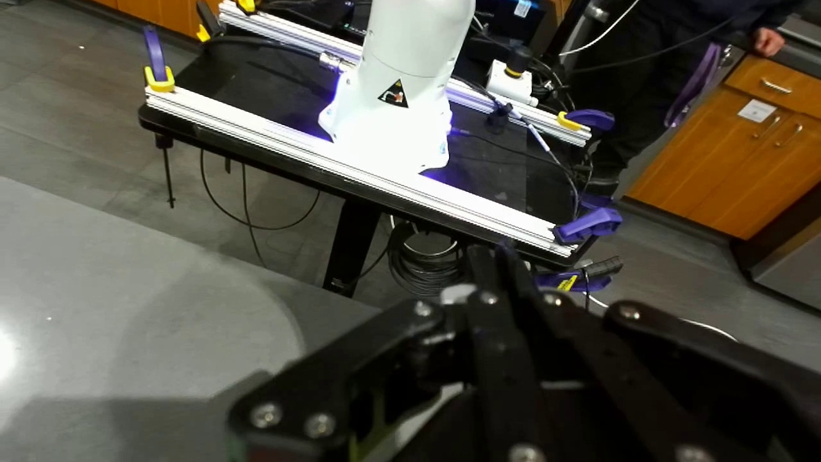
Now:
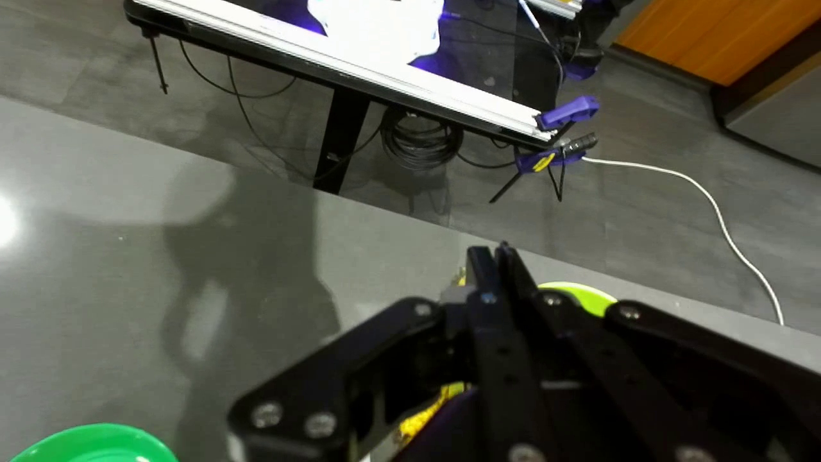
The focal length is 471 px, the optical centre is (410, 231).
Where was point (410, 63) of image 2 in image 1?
[419, 173]
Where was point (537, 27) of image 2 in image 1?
[548, 150]
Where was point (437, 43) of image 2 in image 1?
[446, 158]
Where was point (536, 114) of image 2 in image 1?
[553, 227]
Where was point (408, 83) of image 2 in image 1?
[417, 191]
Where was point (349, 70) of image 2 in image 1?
[355, 176]
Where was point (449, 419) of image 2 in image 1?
on the gripper
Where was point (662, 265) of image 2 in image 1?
hidden
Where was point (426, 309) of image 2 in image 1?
on the gripper
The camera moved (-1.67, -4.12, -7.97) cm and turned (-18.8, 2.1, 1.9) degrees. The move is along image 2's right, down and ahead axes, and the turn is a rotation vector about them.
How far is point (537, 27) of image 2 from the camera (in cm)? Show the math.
Same point in image 1: (548, 150)
Lens distortion: small
Corrected for the turn = (548, 150) rotated by (18.8, -2.1, -1.9) degrees = (539, -28)
Shift in y = -28 - 27 = -55 px
Pixels from centre = -28 - 231 = -259 px
Depth = (focal length × move down - pixels from centre × move ahead) / shift = (471 × (-4.12) - (-259) × (-7.97)) / (-55) = (-1940.52 - 2064.23) / (-55) = -4004.75 / (-55) = 72.8 cm
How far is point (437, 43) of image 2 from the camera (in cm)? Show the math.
Same point in image 1: (446, 158)
Lens distortion: small
Corrected for the turn = (446, 158) rotated by (18.8, -2.1, -1.9) degrees = (426, -16)
Shift in y = -16 - 43 = -59 px
Pixels from centre = -16 - 231 = -247 px
Depth = (focal length × move down - pixels from centre × move ahead) / shift = (471 × (-4.12) - (-247) × (-7.97)) / (-59) = (-1940.52 - 1968.59) / (-59) = -3909.11 / (-59) = 66.3 cm
